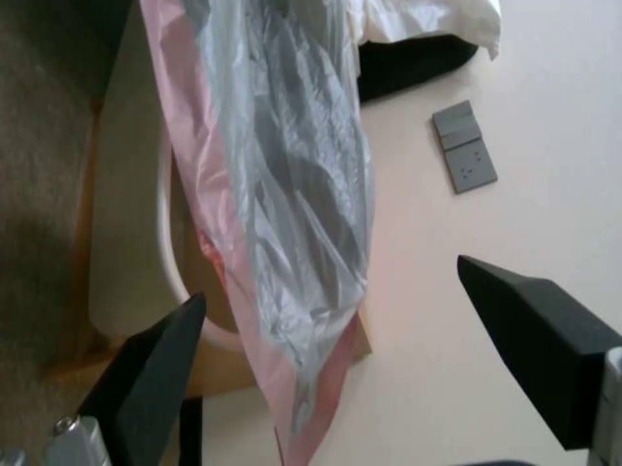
**Question:** Please tell me the depth of point x=551, y=252 as seen from the camera. Use a full sentence.
**Answer:** Along the camera's viewing axis, point x=551, y=252 is 61.5 cm out.

**Question:** At what distance from the camera does point x=449, y=135 appear? Use a full sentence.
**Answer:** Measured from the camera, point x=449, y=135 is 76.2 cm away.

**Question:** Let me check the distance from point x=398, y=136 to point x=551, y=252. Use a full sentence.
**Answer:** The actual distance between point x=398, y=136 and point x=551, y=252 is close to 38.1 cm.

**Question:** hey which is further back, point x=389, y=251 or point x=58, y=142
Use a full sentence.
**Answer:** Measured from the camera, the farther of point x=389, y=251 and point x=58, y=142 is point x=389, y=251.

**Question:** Next: point x=398, y=136 or point x=63, y=325, which is closer to the camera? Use a full sentence.
**Answer:** Weighing point x=398, y=136 against point x=63, y=325 for camera distance, the nearer is point x=63, y=325.

**Question:** Compute the norm of the vector from point x=58, y=142 to point x=389, y=251. Use a full sentence.
**Answer:** The real-world distance between point x=58, y=142 and point x=389, y=251 is approximately 66.2 cm.

**Question:** depth from camera for point x=63, y=123
Use a full sentence.
**Answer:** The camera is separated from point x=63, y=123 by 56.5 cm.

